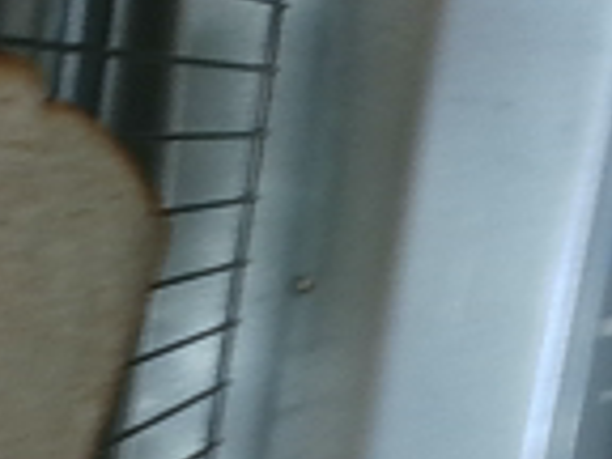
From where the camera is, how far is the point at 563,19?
156 millimetres

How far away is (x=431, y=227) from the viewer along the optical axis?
0.160m

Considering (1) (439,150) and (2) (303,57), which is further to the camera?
(2) (303,57)

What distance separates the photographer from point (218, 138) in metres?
0.381

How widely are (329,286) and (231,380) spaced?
0.043m

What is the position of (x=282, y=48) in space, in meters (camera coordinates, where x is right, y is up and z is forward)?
(-0.007, 0.053, 0.378)

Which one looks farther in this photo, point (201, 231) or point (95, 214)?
point (201, 231)

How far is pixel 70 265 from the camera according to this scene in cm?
24.1

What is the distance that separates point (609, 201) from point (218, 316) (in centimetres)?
23.9

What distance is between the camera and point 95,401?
0.263m

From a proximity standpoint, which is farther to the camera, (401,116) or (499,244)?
(401,116)

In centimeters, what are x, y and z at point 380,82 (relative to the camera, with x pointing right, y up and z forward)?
(2.1, 4.2, 37.2)

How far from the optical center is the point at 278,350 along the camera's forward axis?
0.392 meters

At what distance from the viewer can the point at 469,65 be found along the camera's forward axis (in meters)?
0.157

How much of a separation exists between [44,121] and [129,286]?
0.183 ft

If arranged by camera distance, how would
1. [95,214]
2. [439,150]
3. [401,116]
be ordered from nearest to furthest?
[439,150] → [95,214] → [401,116]

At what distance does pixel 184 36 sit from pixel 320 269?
0.263 feet

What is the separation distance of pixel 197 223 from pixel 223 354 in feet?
0.134

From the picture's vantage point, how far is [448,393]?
0.162m

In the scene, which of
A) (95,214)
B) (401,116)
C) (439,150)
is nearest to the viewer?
(439,150)

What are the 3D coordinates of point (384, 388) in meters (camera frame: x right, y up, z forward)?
(0.010, -0.020, 0.162)

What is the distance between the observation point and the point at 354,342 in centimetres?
38.8

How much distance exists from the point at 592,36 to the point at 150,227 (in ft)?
0.445
